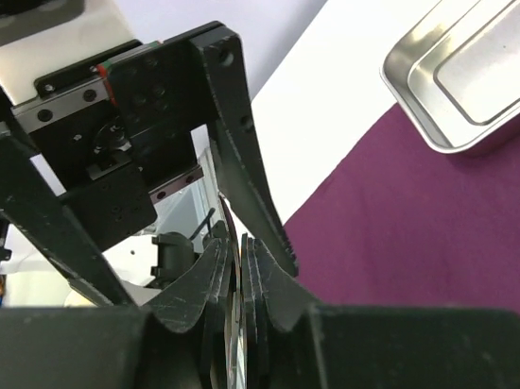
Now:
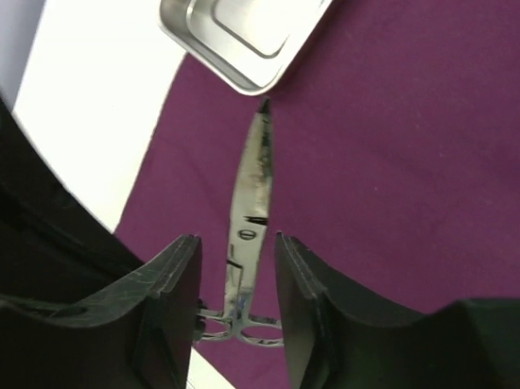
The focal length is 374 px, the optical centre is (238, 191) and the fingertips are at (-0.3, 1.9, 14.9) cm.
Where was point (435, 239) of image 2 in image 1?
out of view
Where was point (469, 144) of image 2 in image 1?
out of view
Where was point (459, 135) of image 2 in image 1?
out of view
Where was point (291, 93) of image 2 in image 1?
[488, 164]
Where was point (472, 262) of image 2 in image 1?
out of view
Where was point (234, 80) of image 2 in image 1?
[430, 135]
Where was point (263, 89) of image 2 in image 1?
[455, 149]
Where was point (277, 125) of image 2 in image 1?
[459, 189]
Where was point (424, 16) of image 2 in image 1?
out of view
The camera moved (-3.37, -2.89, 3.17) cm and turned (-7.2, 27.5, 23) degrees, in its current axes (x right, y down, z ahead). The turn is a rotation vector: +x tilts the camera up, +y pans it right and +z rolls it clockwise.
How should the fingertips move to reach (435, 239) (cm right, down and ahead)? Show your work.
In image 1: out of view, so can't triangulate
Estimated depth: about 31.3 cm
Right of the camera: about 16.7 cm
Down from the camera: about 4.1 cm
Offset = (right, down, depth) - fingertips = (16.7, 4.1, 31.3) - (-0.3, 1.9, 14.9) = (17.0, 2.2, 16.4) cm
Is that point where the fingertips would close? no
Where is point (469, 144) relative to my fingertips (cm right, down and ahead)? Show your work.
In image 1: out of view, so can't triangulate
Estimated depth: about 29.4 cm
Right of the camera: about 18.4 cm
Down from the camera: about -3.7 cm
Offset = (right, down, depth) - fingertips = (18.4, -3.7, 29.4) - (-0.3, 1.9, 14.9) = (18.7, -5.6, 14.5) cm
Is that point where the fingertips would close? no
